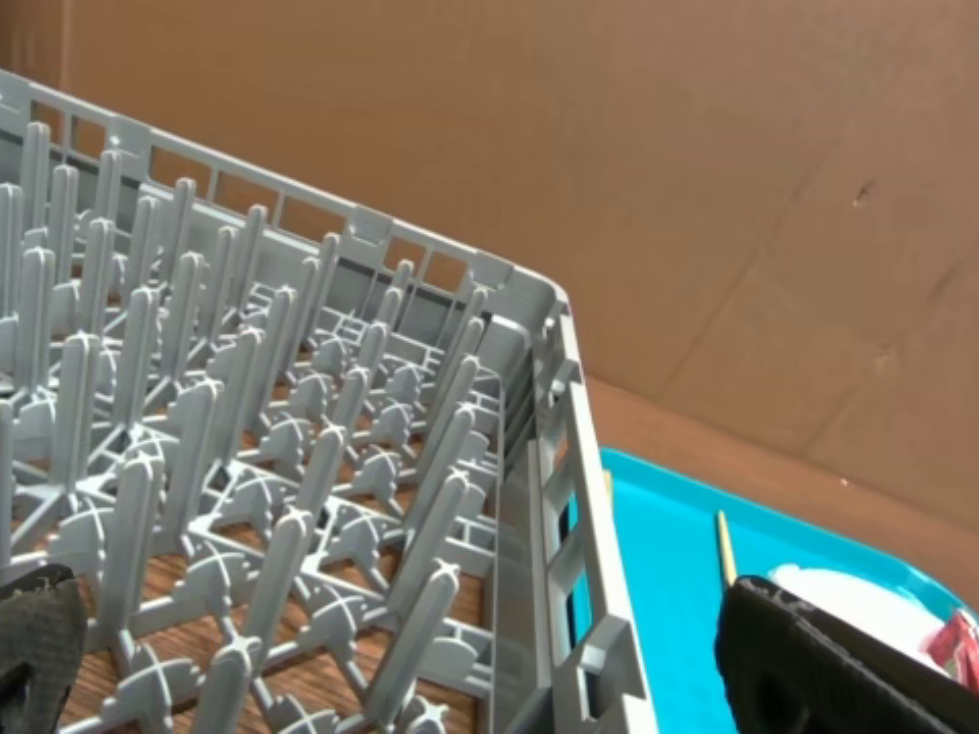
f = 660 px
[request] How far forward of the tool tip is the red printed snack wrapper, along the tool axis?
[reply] Close to 7.8 in.
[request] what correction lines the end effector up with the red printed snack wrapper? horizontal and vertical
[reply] Go 12.7 in to the right and 9.5 in down.
